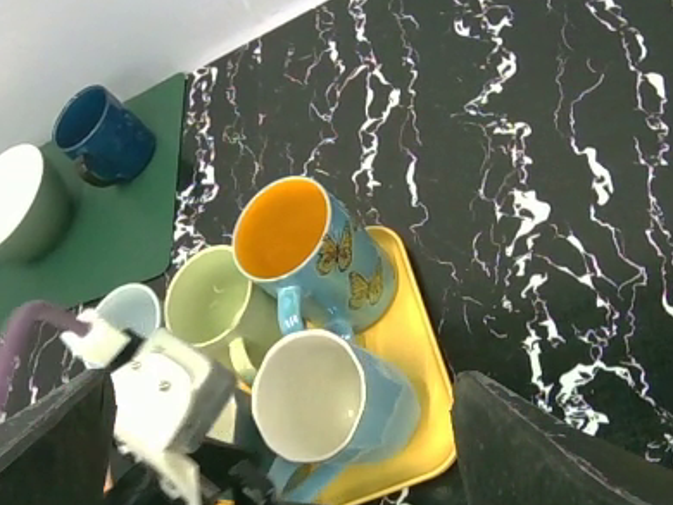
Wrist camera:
### Which one is farther, camera-wise: the spot at pixel (75, 207) or the spot at pixel (57, 402)?
I think the spot at pixel (75, 207).

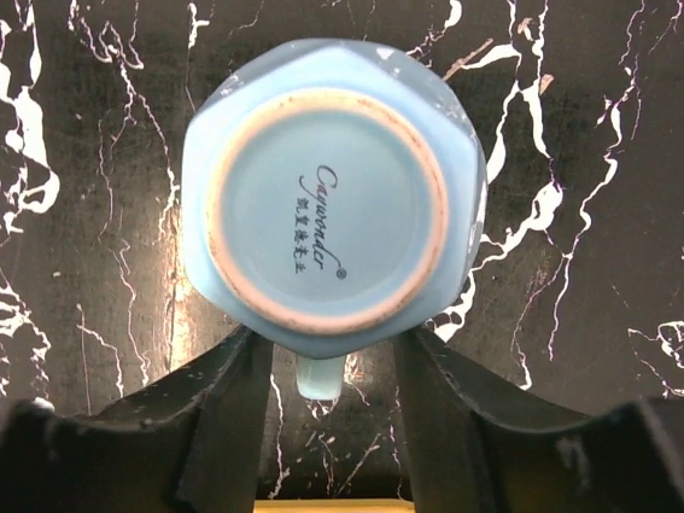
### Which one is farther, camera-wise: the spot at pixel (446, 338) or the spot at pixel (246, 430)?
I think the spot at pixel (446, 338).

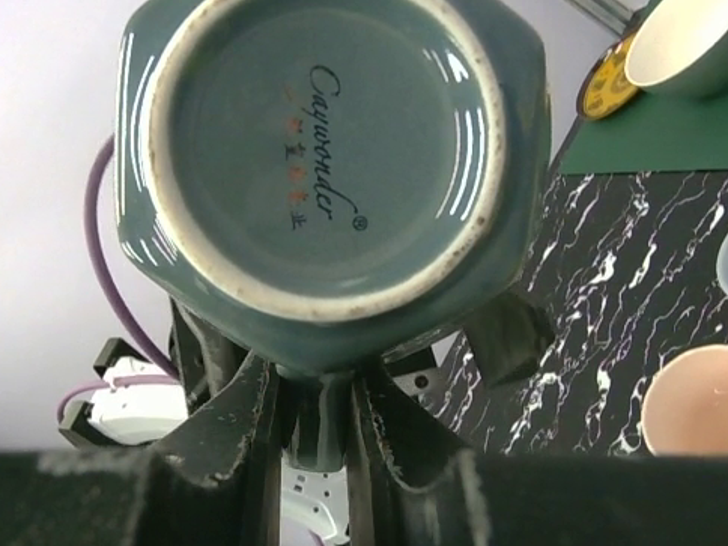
### Which one is farther, camera-wise: the spot at pixel (482, 157) or the spot at pixel (630, 206)?
I think the spot at pixel (630, 206).

